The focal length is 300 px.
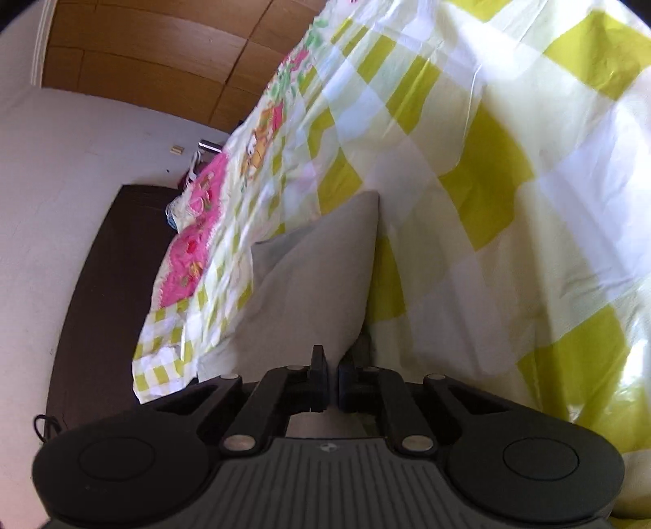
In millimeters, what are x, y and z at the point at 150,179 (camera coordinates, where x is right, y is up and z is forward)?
(-1139, 672, 1632)

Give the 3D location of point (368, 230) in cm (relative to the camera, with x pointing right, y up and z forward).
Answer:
(2.4, 3.2, 17.9)

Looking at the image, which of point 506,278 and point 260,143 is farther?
point 260,143

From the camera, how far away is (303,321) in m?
0.174

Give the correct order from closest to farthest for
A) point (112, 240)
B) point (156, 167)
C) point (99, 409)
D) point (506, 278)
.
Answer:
point (506, 278) → point (99, 409) → point (112, 240) → point (156, 167)

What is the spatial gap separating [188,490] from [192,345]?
77.2cm

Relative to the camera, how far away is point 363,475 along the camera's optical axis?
0.157 feet

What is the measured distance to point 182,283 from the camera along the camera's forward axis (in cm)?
97.4

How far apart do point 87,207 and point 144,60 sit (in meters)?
1.302

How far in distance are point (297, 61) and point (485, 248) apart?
797mm

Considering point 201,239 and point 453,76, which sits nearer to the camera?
point 453,76

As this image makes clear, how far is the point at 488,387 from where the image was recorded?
108 mm

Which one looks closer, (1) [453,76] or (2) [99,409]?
(1) [453,76]

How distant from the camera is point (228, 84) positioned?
1.891 m

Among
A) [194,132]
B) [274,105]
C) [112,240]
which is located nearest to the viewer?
[274,105]

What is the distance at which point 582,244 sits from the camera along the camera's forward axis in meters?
0.078

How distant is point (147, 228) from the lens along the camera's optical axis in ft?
4.423

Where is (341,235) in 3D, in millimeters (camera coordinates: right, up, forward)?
(8, 29, 181)

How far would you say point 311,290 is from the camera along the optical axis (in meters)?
0.178

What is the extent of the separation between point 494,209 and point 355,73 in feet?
0.902

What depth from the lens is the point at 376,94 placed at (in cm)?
23.8

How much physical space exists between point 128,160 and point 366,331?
7.042 ft

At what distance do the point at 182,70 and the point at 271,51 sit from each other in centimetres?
70.4
